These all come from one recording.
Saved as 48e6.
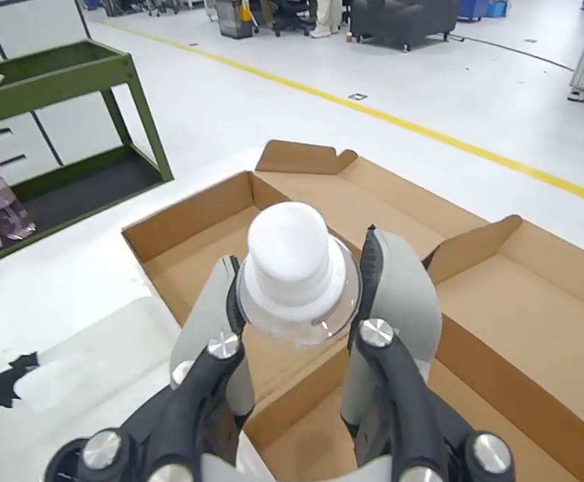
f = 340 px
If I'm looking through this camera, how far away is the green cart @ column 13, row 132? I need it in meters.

1.71 m

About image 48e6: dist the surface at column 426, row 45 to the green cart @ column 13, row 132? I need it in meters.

4.07 m

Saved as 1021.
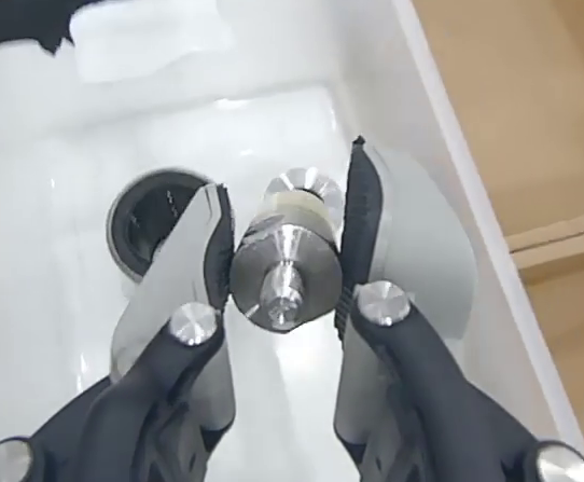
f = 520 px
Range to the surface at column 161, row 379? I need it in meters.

0.08 m

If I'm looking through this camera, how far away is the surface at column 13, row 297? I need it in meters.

0.26 m

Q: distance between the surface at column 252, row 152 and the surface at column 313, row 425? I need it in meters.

0.15 m

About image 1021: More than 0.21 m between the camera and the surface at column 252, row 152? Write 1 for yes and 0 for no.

1

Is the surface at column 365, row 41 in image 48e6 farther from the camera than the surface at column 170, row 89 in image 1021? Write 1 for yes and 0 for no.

1

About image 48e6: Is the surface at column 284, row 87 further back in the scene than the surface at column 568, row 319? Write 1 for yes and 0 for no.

1

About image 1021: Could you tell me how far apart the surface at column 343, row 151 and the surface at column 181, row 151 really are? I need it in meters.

0.09 m

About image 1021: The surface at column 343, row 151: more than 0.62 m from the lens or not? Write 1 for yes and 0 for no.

0

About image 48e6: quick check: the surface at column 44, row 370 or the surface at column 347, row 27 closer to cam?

The surface at column 44, row 370

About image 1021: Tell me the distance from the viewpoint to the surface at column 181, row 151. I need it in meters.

0.29 m

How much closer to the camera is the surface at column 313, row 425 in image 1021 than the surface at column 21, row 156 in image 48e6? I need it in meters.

1.50 m

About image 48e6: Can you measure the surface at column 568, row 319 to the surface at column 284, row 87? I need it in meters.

2.93 m

